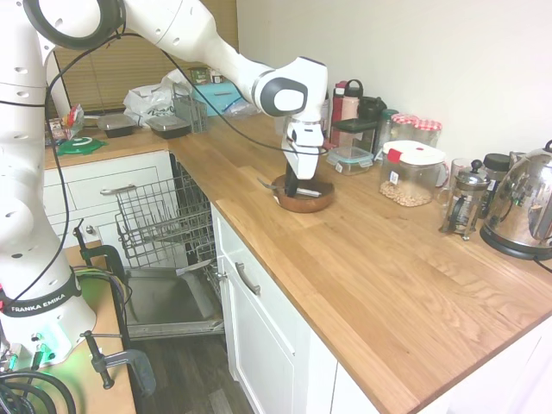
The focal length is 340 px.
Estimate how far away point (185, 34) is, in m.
0.56
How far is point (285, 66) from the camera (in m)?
0.72
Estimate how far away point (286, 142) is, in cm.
89.1
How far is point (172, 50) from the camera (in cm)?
59.0
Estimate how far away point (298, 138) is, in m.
0.75
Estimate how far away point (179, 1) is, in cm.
55.7
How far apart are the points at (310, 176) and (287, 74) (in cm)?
22.9
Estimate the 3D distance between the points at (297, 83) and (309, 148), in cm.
14.4
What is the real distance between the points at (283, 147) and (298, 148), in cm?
16.8
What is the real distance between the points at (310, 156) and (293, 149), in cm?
8.1
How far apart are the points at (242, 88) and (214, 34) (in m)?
0.17
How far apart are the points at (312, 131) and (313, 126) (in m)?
0.02
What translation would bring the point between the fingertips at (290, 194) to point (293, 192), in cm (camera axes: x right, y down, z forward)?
0.8, -0.3, -3.2
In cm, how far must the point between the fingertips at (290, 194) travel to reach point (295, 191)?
3.5
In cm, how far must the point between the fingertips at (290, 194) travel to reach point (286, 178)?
4.4
